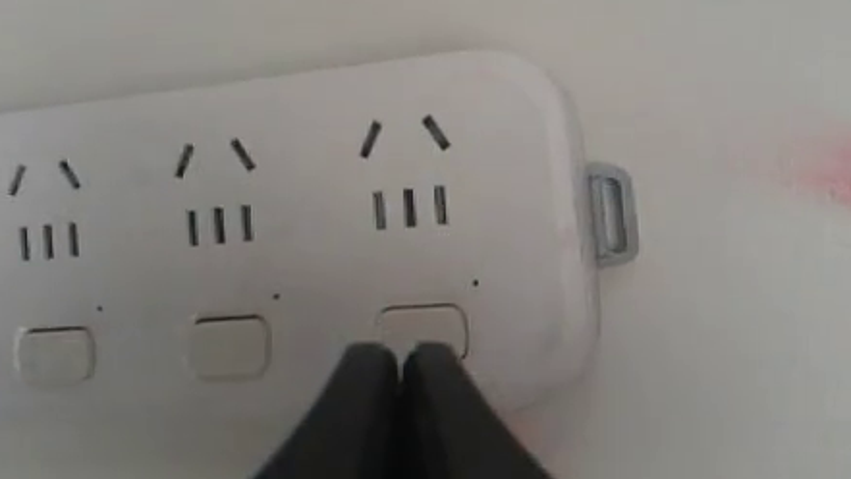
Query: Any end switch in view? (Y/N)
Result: Y
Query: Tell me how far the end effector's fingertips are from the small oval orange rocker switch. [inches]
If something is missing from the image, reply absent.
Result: absent
